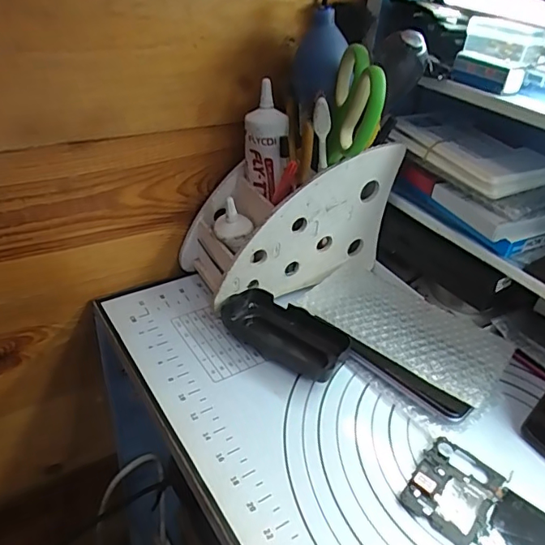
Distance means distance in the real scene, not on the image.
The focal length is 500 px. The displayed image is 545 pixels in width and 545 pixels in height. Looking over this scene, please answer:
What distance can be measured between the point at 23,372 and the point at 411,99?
1.499 feet

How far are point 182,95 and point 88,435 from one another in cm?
37.7

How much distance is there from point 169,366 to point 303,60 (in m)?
0.27

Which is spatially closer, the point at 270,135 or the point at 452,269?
the point at 270,135

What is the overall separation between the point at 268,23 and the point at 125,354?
0.29 m

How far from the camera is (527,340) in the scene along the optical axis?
1.394ft

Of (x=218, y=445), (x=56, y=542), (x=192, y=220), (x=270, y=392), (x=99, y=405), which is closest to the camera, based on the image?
(x=218, y=445)

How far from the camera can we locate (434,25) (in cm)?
38.1

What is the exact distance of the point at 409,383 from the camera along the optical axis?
1.282 feet

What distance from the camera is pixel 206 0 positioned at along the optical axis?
1.166ft

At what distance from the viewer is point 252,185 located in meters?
0.44

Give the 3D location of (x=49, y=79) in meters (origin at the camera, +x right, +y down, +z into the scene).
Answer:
(-0.148, -0.129, 0.330)

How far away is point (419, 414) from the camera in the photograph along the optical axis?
0.38 metres

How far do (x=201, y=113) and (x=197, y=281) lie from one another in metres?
0.16

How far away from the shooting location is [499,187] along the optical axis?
381mm

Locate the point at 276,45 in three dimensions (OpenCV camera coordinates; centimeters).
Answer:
(0.4, -18.9, 41.4)

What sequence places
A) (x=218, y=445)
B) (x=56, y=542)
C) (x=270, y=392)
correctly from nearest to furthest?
1. (x=218, y=445)
2. (x=270, y=392)
3. (x=56, y=542)

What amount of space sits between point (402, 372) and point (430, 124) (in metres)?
0.23

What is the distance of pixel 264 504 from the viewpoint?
1.031 feet

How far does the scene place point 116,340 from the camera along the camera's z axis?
0.41 meters

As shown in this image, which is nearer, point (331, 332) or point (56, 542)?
point (331, 332)

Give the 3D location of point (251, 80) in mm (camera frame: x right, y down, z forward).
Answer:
(-18, -159, 411)

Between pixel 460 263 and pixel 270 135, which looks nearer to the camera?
pixel 270 135
